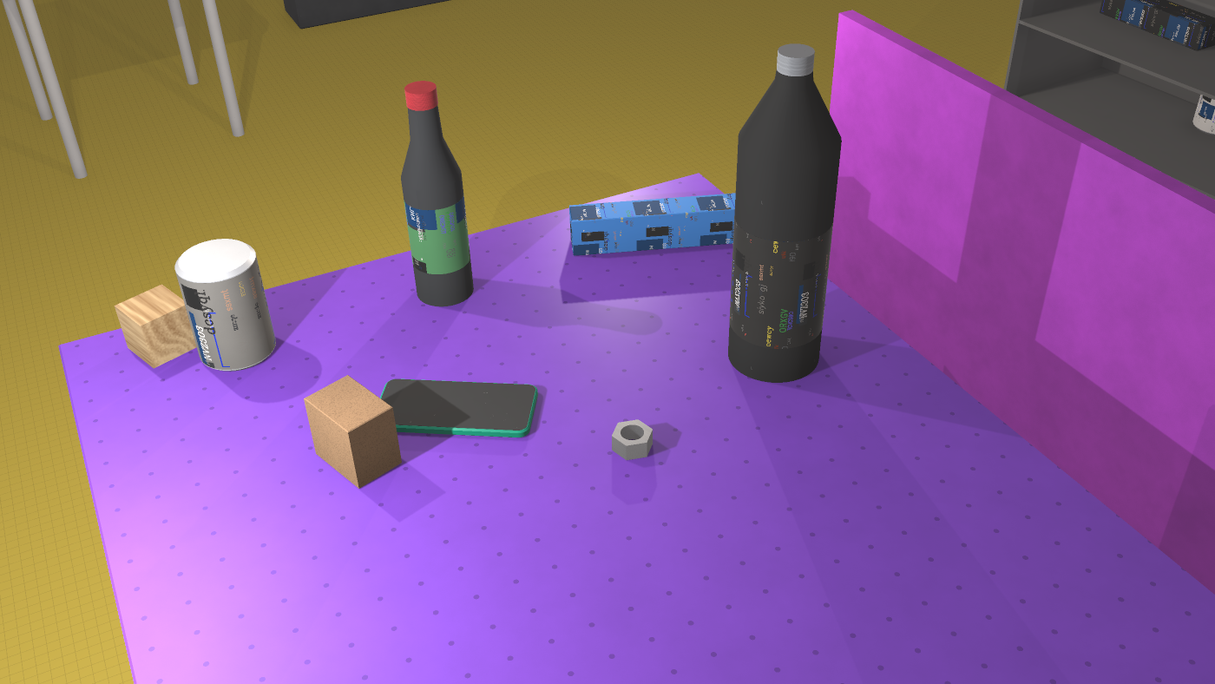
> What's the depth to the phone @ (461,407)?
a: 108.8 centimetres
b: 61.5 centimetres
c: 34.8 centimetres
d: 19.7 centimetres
a: 108.8 centimetres
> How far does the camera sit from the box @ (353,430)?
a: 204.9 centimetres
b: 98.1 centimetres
b: 98.1 centimetres
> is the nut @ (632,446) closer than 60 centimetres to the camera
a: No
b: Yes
a: No
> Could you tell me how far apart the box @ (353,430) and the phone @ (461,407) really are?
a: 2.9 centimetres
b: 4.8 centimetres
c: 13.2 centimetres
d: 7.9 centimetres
c: 13.2 centimetres
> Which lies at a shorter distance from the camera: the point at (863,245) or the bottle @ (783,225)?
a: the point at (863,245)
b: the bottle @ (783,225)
b: the bottle @ (783,225)
